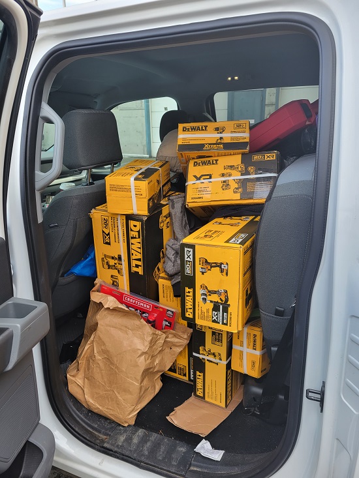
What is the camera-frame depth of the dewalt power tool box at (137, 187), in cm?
144.9
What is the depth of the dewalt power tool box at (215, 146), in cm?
159.3
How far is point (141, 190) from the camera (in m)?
1.383
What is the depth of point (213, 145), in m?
1.527
